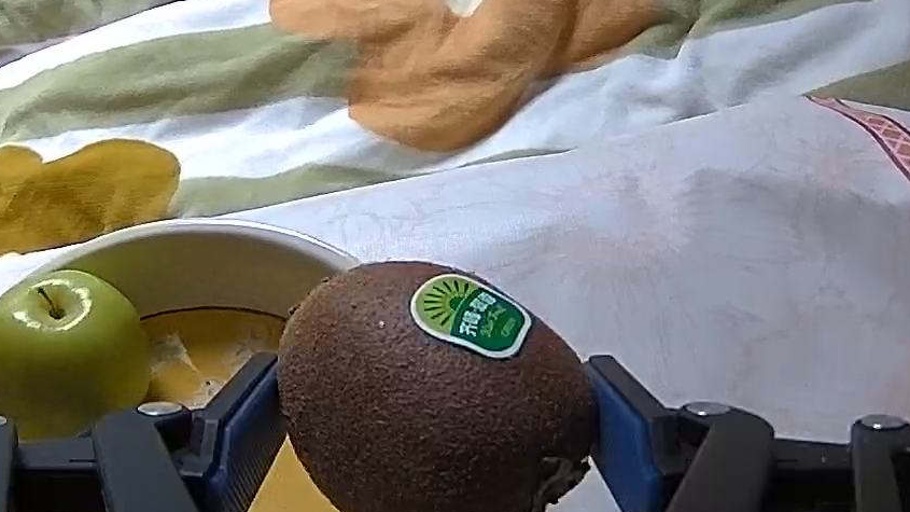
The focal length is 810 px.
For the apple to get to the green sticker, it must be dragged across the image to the right.
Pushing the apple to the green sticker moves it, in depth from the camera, closer
